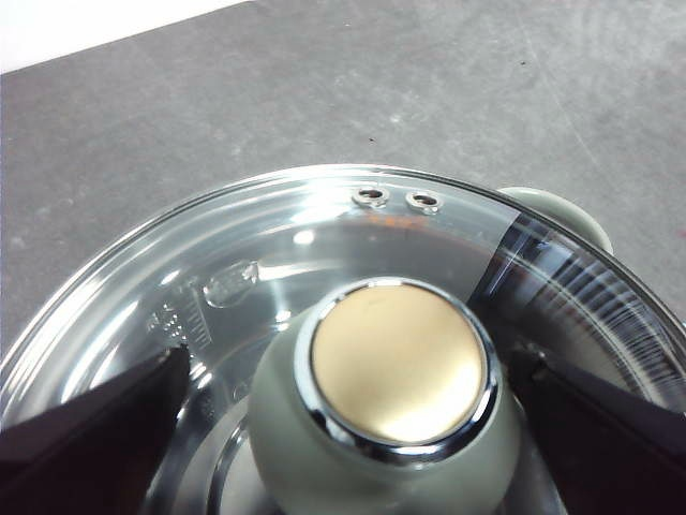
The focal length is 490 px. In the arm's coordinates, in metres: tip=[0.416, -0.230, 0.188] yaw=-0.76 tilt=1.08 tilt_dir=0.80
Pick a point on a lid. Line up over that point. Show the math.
Lid: at (268, 246)
Spot straight below the gripper: (350, 356)
Offset right in the image ≈ -0.034 m
Offset up in the image ≈ 0.069 m
Image right, in the arm's axes = (cos(yaw), sin(yaw)) = (cos(-0.76), sin(-0.76)) = (0.725, -0.689)
Image up, in the arm's axes = (-sin(yaw), cos(yaw)) = (0.689, 0.725)
Move = offset right × image right + offset up × image up = -0.034 × (0.725, -0.689) + 0.069 × (0.689, 0.725) = (0.023, 0.073) m
Goal = tip + move = (0.416, -0.230) + (0.023, 0.073) = (0.439, -0.157) m
Length of the move = √(0.023² + 0.073²) = 0.077 m
Lined up before the move (within 0.02 m)? 0.077 ≥ 0.02, so no
